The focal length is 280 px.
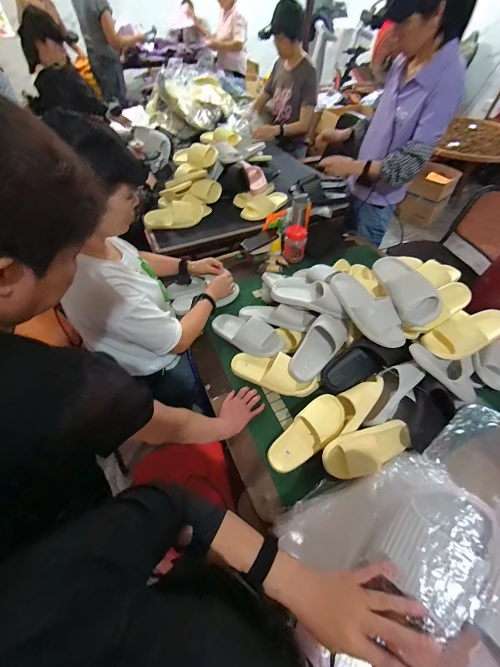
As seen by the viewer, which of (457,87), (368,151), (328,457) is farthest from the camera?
(368,151)

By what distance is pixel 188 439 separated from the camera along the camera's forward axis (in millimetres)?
608

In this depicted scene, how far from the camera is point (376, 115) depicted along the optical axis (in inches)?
43.22

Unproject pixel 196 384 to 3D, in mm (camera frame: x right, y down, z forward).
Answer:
(-195, 187, 1023)

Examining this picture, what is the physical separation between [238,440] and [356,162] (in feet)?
3.923

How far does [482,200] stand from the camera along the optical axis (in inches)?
73.39

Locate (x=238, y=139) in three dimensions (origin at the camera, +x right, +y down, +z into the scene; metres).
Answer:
(-0.058, -0.946, 1.362)

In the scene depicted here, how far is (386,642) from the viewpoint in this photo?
318 mm

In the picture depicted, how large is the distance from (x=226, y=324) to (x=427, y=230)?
1936 millimetres

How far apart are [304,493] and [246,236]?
96.3 centimetres

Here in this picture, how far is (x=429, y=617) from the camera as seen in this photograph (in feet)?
1.066

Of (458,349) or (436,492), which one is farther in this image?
(458,349)

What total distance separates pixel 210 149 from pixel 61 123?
2.502 feet

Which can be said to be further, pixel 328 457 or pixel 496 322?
pixel 496 322

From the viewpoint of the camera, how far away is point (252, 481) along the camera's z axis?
0.684 m

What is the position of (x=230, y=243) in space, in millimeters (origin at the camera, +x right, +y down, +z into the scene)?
(-81, -386, 1190)

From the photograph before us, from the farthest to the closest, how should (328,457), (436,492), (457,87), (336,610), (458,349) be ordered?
(457,87) > (458,349) > (328,457) > (436,492) > (336,610)

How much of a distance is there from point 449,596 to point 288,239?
3.502 ft

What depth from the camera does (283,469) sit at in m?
0.683

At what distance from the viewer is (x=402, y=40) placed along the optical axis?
35.26 inches

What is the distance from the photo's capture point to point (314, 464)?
686 millimetres

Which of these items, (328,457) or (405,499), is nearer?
(405,499)

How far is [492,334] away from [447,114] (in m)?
0.731
